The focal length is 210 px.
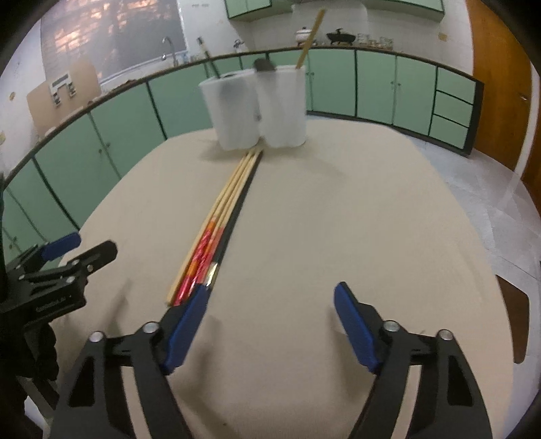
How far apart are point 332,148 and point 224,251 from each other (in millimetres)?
218

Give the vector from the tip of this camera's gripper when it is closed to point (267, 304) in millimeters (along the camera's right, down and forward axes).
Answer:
(-3, 15, 8)

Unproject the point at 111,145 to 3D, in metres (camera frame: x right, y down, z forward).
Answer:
(-0.992, -0.530, 0.925)

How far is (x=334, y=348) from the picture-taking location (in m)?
0.11

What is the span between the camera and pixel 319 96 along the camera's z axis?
5.682 feet

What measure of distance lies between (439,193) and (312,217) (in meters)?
0.17

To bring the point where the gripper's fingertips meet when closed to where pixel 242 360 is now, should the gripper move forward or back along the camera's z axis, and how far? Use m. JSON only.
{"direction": "back", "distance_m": 0.018}

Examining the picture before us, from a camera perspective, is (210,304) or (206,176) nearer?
(210,304)

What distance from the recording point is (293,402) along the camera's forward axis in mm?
89

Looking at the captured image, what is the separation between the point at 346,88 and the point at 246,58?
98.5 centimetres

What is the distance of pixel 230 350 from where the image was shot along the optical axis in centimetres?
11.7

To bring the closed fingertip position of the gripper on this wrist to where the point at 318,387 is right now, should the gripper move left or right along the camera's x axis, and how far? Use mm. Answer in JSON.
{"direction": "right", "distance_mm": 27}

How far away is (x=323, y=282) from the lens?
0.14 m

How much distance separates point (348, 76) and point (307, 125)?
1.72 m

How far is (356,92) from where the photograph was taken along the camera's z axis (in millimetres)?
1480

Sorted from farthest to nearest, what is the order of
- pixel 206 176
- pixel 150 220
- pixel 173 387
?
pixel 206 176
pixel 150 220
pixel 173 387

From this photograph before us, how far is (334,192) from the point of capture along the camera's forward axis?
0.685 feet

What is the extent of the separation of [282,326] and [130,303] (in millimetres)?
136

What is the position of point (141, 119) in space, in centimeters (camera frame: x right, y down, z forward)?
(-84.8, -72.9, 102.5)

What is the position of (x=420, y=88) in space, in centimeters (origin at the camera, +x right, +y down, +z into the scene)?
(124.6, -118.2, 107.2)

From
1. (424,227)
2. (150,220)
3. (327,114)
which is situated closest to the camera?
(424,227)

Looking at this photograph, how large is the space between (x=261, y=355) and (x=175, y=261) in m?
0.11

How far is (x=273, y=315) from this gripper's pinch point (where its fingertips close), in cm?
2.1

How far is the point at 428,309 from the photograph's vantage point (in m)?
0.11

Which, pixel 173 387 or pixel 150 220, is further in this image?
pixel 150 220

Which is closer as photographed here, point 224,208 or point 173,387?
point 173,387

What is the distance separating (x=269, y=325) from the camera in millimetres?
127
